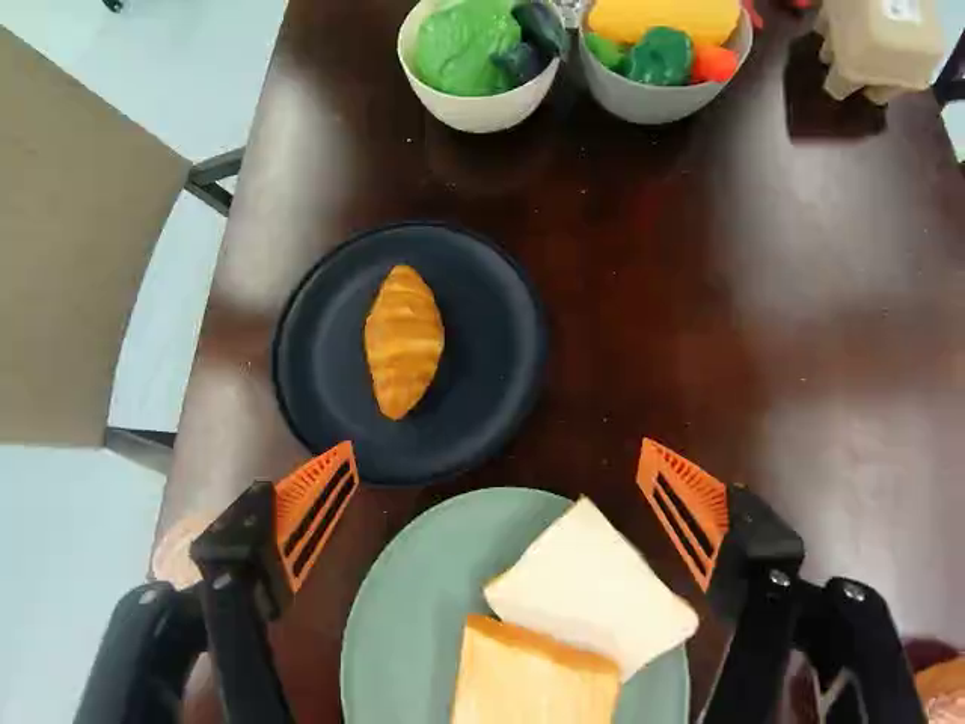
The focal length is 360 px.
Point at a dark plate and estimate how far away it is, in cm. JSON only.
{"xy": [496, 398], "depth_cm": 32.6}
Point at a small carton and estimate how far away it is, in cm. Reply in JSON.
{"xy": [878, 50], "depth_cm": 32.8}
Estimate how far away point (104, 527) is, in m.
1.065
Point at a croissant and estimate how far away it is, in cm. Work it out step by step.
Position in the image: (404, 341)
Endpoints: (404, 266), (404, 415)
Span in pixels = 415 - 266 = 149 px
Physical span ≈ 13.7 cm
Depth = focal length · physical span / span in pixels = 360 · 13.7 / 149 = 33.1 cm
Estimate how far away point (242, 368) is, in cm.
35.5
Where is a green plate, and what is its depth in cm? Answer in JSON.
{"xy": [395, 625], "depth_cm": 28.6}
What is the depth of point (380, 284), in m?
0.363
